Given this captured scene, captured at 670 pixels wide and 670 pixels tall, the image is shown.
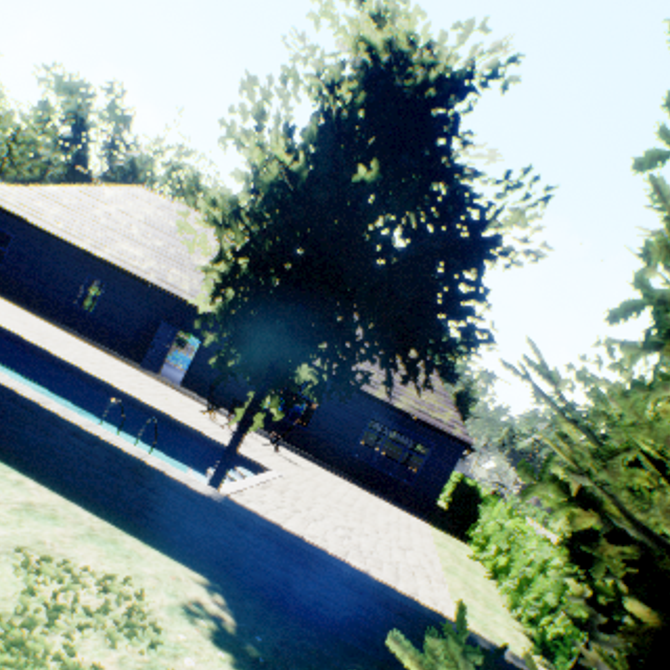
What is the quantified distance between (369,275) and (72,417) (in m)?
4.36

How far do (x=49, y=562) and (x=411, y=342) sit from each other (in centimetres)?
513

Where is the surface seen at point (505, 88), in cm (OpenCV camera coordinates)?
(227, -322, 995)

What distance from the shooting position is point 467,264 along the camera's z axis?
30.9ft

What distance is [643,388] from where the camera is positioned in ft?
14.7

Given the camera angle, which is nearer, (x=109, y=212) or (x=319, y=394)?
(x=319, y=394)

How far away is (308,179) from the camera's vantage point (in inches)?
365

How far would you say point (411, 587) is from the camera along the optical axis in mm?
12523

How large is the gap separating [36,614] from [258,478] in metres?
11.0

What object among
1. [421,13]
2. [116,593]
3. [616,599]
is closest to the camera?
[616,599]

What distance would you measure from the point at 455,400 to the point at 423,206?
190 ft

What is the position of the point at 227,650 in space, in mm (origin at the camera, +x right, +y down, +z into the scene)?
(-1023, 2983, 5893)

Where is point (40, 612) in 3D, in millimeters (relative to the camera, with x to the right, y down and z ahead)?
(-2352, 2206, 4917)

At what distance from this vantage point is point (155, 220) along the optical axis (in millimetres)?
33608

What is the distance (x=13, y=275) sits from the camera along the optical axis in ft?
100

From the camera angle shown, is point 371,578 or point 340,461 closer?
point 371,578

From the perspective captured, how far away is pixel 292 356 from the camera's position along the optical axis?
9.58 m

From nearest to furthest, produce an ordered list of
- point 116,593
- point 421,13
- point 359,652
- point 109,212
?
point 116,593, point 359,652, point 421,13, point 109,212

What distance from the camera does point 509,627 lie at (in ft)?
44.3

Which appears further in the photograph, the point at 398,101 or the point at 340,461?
the point at 340,461

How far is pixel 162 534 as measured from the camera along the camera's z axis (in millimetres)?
8142

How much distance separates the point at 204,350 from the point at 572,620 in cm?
2605

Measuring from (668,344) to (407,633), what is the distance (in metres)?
5.21
